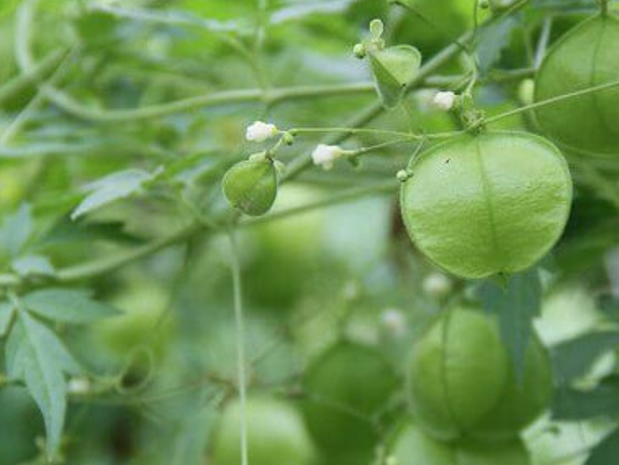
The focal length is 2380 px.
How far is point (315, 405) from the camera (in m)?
0.561
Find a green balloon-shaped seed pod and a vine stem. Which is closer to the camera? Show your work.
Green balloon-shaped seed pod: pixel (487, 203), depth ≈ 41.7 cm
Vine stem: pixel (244, 413), depth ≈ 48.4 cm
Comparison: 41.7 < 48.4
Answer: green balloon-shaped seed pod
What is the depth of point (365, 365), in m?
0.565
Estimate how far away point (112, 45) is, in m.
0.596
